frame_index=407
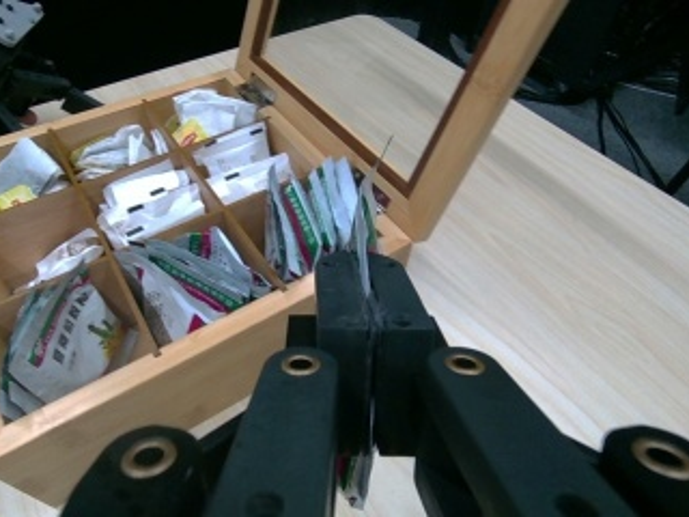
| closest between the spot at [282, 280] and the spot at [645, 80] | the spot at [282, 280] |
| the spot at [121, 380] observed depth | 20.6 centimeters |
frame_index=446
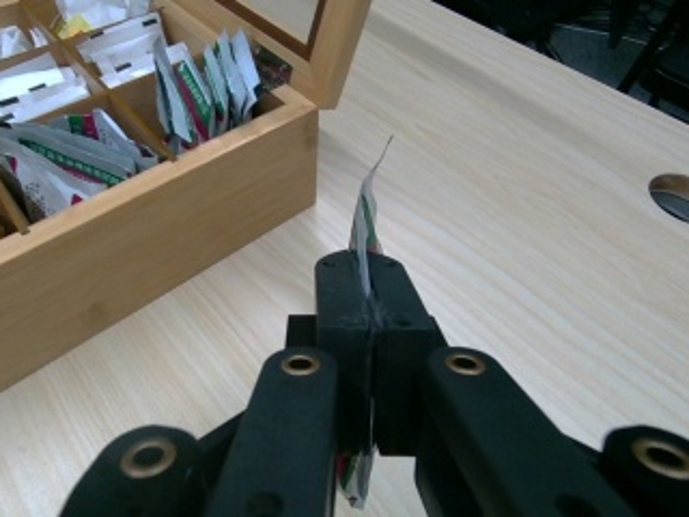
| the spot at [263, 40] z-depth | 26.5 centimeters |
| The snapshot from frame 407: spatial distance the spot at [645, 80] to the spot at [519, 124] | 177.0 centimeters |
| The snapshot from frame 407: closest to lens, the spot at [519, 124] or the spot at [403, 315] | the spot at [403, 315] |
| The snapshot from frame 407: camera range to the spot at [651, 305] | 35.3 centimeters |
